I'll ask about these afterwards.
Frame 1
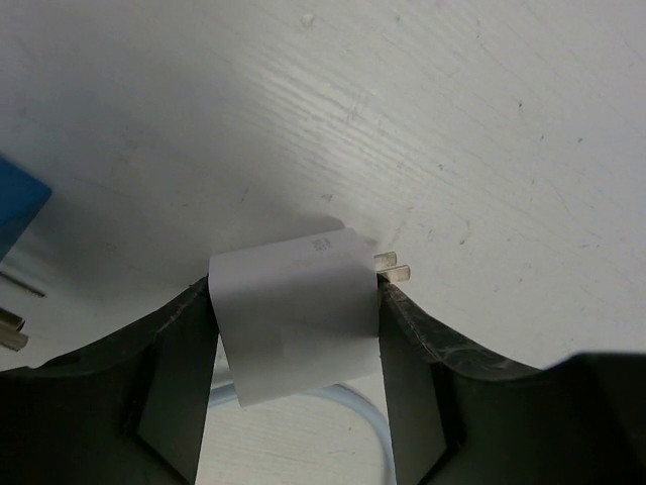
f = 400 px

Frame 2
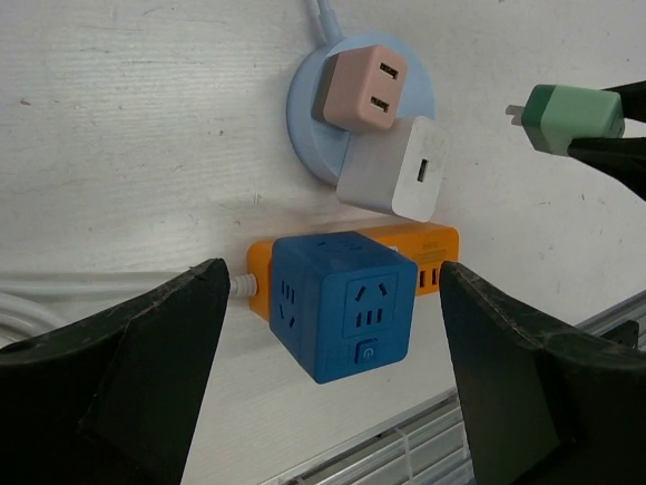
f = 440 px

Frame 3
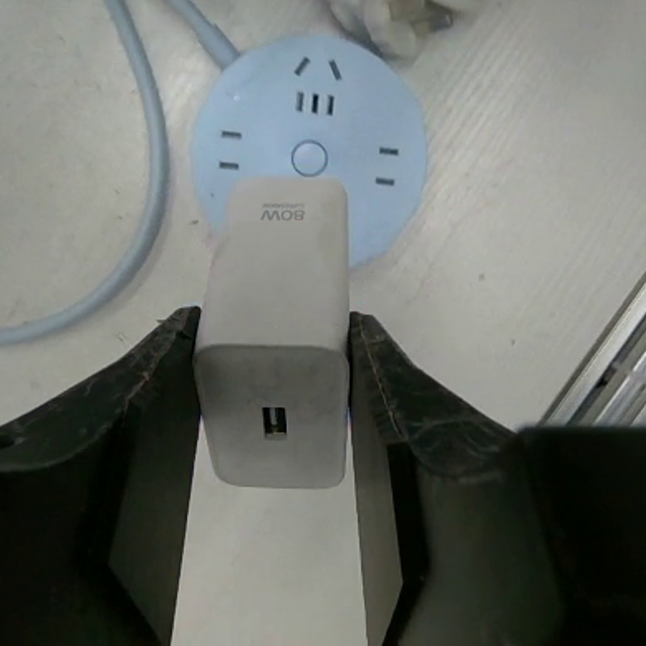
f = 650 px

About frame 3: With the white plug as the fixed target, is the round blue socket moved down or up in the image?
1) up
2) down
2)
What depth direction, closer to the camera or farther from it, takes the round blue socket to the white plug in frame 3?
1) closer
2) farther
1)
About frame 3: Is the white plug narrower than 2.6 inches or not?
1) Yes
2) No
1)
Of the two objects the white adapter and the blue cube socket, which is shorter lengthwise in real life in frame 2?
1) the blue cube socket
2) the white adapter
2)
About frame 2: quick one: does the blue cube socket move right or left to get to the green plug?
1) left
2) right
2)
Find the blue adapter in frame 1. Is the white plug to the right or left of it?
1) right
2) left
1)
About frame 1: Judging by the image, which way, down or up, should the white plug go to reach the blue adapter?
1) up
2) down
1)
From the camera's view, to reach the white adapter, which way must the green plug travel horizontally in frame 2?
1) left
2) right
1)
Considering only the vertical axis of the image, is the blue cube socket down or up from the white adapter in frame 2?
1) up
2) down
2)
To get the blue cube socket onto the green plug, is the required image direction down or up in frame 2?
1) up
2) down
1)
